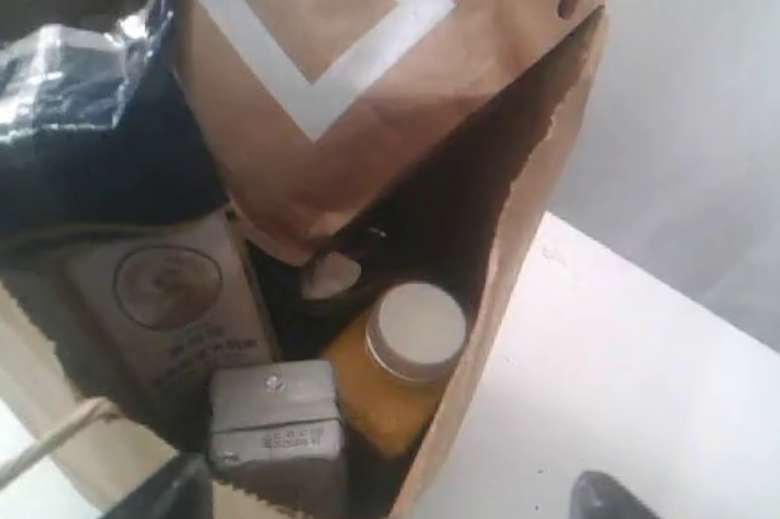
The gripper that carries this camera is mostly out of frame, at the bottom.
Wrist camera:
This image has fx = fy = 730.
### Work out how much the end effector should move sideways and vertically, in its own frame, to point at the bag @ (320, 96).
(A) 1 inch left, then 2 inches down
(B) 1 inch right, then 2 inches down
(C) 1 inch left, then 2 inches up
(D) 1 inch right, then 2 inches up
(C)

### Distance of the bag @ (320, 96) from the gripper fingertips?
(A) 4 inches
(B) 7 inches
(B)

